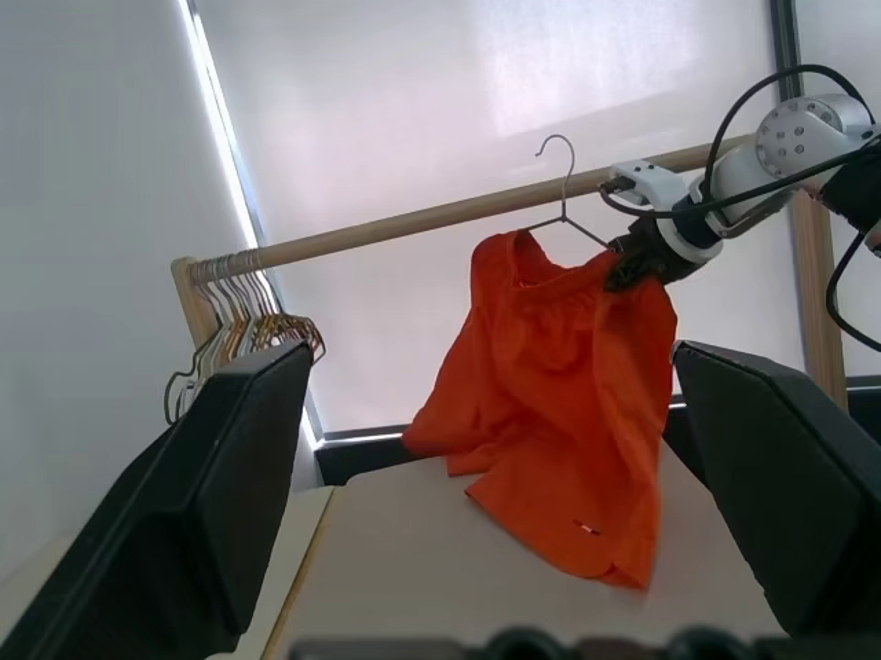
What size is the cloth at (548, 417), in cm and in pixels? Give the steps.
Real span ~ 28.7 cm
Edges: (518, 538), (588, 262)
Apparent span = sqrt((588 - 518)**2 + (538 - 262)**2) = 285 px
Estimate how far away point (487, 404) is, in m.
0.67
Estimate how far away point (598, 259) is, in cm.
55.7
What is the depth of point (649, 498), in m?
0.46
